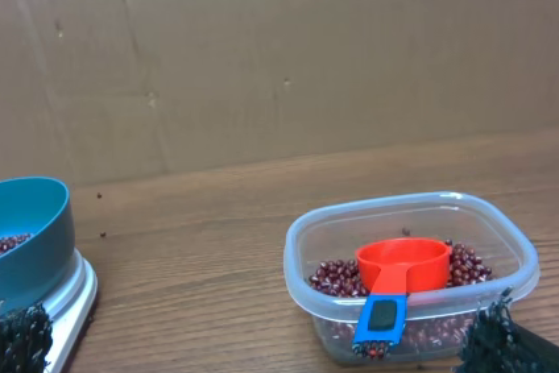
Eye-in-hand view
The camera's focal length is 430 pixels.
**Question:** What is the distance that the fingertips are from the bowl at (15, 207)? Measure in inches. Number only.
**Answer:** 16.3

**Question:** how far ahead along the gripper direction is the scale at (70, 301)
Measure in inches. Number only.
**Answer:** 8.3

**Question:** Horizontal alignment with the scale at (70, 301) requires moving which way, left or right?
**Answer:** left

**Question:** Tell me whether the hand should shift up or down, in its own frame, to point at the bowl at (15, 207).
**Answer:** down

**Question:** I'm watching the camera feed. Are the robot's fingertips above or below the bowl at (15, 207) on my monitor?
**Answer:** below

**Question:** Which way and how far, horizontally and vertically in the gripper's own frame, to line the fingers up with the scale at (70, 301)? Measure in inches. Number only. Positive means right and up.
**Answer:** (-6.4, -6.9)

